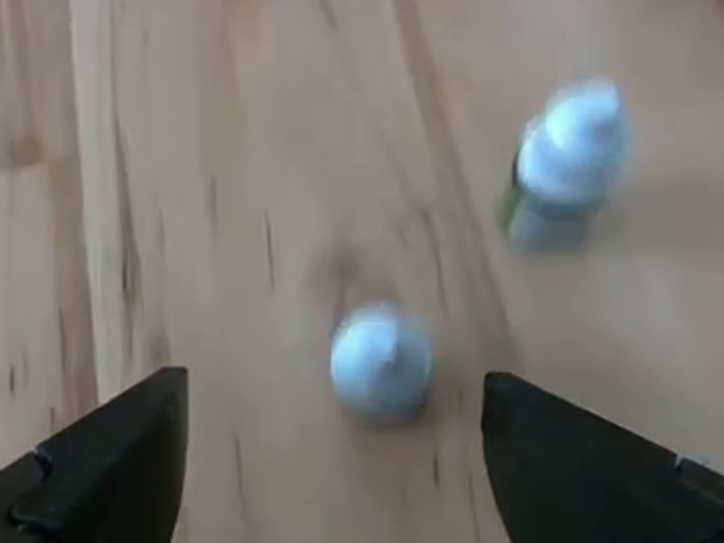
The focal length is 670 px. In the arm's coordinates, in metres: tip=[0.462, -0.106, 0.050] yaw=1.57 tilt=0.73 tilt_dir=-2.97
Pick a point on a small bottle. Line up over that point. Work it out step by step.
Small bottle: at (576, 138)
Spot straight below the gripper: (362, 440)
Gap right in the image: about 0.040 m
Gap up in the image: about 0.042 m
Image right, in the arm's axes = (cos(yaw), sin(yaw)) = (cos(1.57), sin(1.57)) = (0.001, 1.000)
Image up, in the arm's axes = (-sin(yaw), cos(yaw)) = (-1.000, 0.001)
Move = gap right * image right + gap up * image up = 0.040 * (0.001, 1.000) + 0.042 * (-1.000, 0.001) = (-0.042, 0.040) m
Goal = tip + move = (0.462, -0.106) + (-0.042, 0.040) = (0.420, -0.066) m
Distance to move = sqrt((-0.042)^2 + 0.040^2) = 0.058 m
Already lined up (within 0.02 m)? 0.058 >= 0.02, so no
